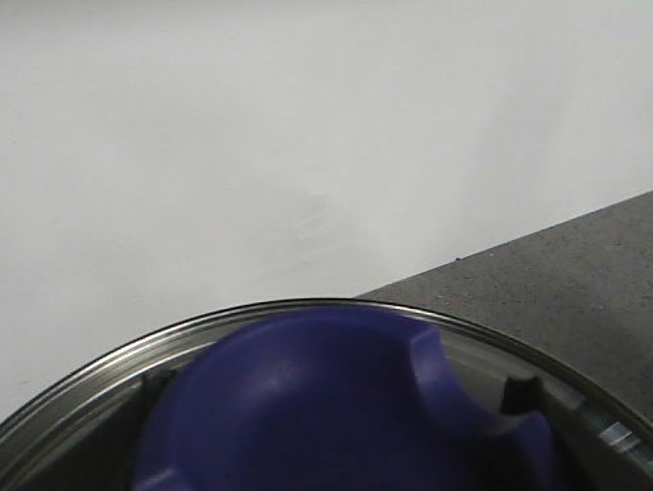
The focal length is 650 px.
Work out how far the point at (300, 490) is from the camera's viewpoint. In millimetres, please.
Answer:
100
How far is the point at (441, 1) from me, looking through this camera? In millimetres, please.
Answer:
403
Looking at this photo, is the point at (520, 62) farther from the camera than the point at (305, 54)? (Y/N)
Answer:
Y.
Need depth of the point at (641, 272) from the camera. In millimetres, please.
Answer:
540
